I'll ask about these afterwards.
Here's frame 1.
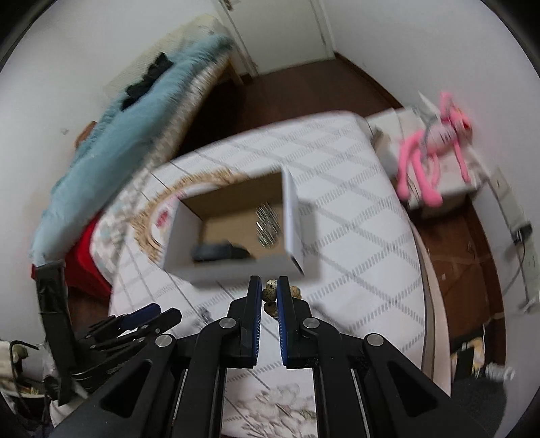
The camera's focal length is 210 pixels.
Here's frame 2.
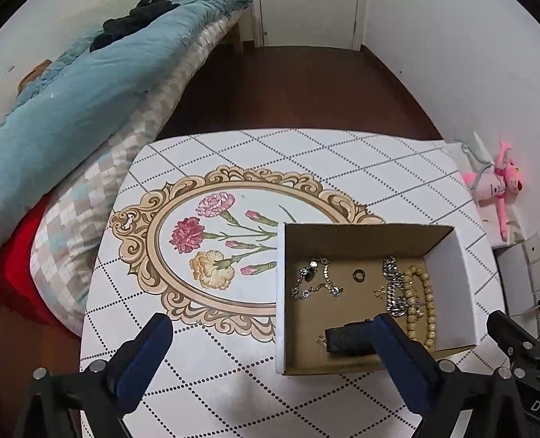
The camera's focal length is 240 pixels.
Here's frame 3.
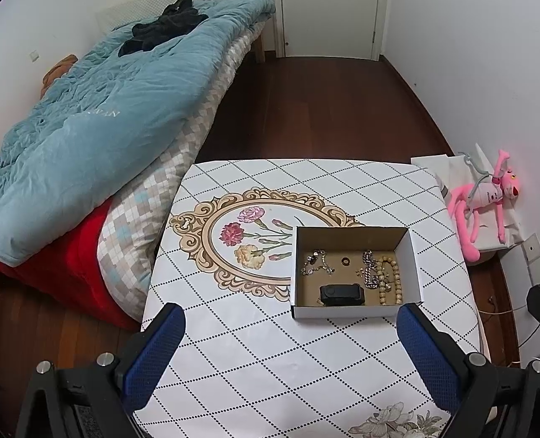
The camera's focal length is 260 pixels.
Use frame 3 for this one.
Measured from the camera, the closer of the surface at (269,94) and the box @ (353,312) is the box @ (353,312).
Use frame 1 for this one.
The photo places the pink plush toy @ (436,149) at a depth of four hundred eighty-six millimetres.
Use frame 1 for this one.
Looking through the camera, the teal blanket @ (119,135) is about four hundred eighty-nine millimetres away.
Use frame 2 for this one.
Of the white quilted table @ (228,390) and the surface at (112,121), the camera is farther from the surface at (112,121).
